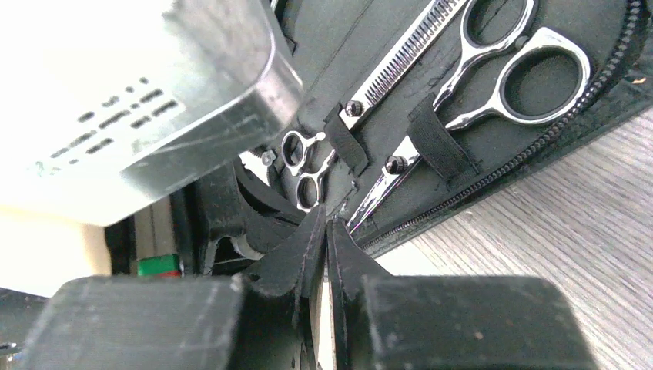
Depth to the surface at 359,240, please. About 18.8 centimeters.
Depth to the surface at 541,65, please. About 11.2 centimeters.
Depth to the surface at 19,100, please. About 4.0 centimeters.
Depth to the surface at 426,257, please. About 15.8 centimeters.
